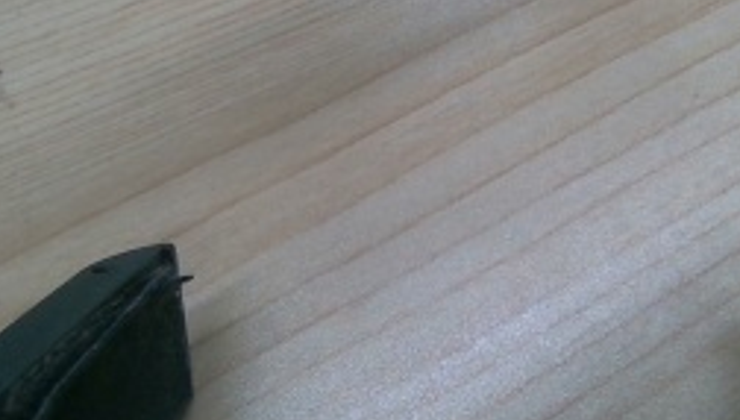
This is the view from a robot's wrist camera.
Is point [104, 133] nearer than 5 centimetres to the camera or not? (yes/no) No
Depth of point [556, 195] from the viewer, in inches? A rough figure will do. 4 inches
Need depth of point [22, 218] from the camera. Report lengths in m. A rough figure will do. 0.12 metres
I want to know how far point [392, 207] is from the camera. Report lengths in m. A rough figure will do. 0.11 metres
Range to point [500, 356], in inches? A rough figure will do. 4 inches
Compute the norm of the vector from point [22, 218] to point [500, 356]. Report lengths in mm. 87 millimetres
